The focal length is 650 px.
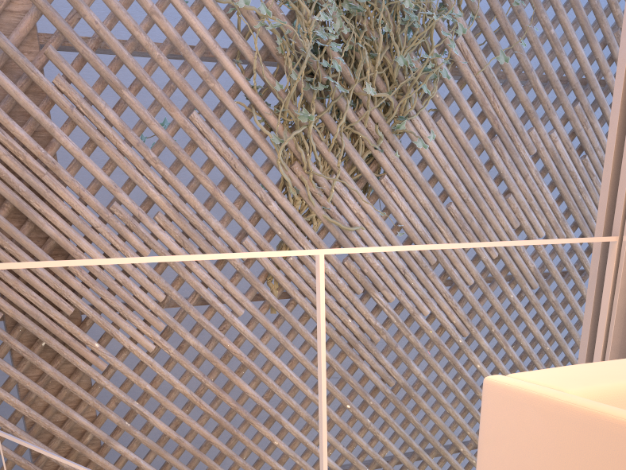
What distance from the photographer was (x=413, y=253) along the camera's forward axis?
286cm

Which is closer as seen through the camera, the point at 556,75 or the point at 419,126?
the point at 419,126

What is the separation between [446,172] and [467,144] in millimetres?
134

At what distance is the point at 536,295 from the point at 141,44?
197 centimetres

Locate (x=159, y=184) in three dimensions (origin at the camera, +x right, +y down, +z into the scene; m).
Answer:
(-0.51, -0.15, 2.39)

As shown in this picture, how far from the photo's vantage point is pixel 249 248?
253 centimetres

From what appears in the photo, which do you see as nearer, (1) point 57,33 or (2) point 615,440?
(2) point 615,440

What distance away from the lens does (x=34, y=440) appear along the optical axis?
2.15 meters

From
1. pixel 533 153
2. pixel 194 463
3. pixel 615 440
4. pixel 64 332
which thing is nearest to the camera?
pixel 615 440

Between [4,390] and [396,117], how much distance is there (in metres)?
1.73

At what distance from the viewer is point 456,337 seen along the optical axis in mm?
2965

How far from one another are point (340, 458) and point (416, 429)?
0.39 m

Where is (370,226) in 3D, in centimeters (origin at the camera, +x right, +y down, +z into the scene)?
(22, -2, 276)

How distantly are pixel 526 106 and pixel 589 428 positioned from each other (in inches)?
104

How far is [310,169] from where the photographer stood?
8.60ft

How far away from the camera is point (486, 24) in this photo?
9.81ft

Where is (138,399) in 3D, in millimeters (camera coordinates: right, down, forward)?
(-645, 564, 2384)

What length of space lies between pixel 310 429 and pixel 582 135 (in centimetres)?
172

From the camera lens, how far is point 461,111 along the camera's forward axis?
3.03 metres

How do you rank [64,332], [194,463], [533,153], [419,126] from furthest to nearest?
[533,153]
[419,126]
[194,463]
[64,332]

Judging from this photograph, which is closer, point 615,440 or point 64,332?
point 615,440

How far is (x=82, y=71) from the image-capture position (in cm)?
375

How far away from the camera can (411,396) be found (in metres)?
2.87
